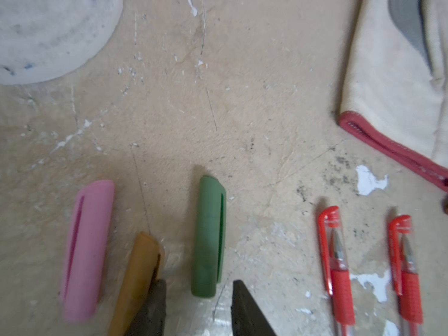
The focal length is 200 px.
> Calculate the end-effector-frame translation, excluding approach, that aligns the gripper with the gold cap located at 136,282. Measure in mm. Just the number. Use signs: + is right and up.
(-28, 6)
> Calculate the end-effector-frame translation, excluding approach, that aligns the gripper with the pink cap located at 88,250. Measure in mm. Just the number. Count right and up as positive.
(-49, 20)
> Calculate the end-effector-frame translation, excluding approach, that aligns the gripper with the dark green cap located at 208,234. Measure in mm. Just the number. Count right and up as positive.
(6, 17)
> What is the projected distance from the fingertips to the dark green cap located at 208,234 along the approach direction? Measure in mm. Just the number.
20
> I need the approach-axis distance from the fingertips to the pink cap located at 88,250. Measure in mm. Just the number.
7
